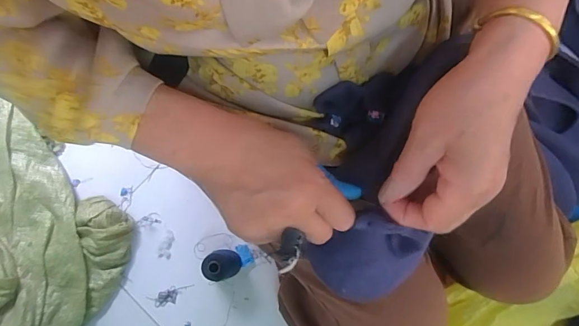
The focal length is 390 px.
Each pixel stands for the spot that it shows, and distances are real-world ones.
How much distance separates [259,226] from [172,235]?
606 mm

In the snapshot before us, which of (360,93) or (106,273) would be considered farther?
(106,273)

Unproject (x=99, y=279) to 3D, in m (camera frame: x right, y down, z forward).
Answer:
(-0.385, 0.236, 0.787)

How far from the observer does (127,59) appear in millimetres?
289

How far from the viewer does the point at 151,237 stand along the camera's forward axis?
2.729 feet

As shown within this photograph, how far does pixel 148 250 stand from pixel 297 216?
639 millimetres

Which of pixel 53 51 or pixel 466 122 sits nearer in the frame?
pixel 466 122

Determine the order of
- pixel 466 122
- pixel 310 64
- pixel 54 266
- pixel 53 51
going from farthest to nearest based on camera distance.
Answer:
pixel 54 266 → pixel 310 64 → pixel 53 51 → pixel 466 122

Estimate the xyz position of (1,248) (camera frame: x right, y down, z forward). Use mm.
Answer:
(-591, 176, 800)

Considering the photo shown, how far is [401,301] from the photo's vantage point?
1.107ft

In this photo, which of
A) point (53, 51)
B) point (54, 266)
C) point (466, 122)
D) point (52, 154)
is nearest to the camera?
point (466, 122)

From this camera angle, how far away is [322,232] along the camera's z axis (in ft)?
0.98

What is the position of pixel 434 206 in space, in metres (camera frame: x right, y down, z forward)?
(0.098, 0.029, 0.262)

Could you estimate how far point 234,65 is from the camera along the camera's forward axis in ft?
1.05

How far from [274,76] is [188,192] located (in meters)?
0.57

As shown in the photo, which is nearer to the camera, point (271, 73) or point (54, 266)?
point (271, 73)

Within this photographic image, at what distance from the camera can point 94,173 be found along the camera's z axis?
0.86 m

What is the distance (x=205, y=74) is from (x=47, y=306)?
26.99 inches

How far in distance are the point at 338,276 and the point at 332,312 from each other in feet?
0.26

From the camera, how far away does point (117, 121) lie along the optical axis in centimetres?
27.8

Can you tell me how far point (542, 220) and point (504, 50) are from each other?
0.646ft

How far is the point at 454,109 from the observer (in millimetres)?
241

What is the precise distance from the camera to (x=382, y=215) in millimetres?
286
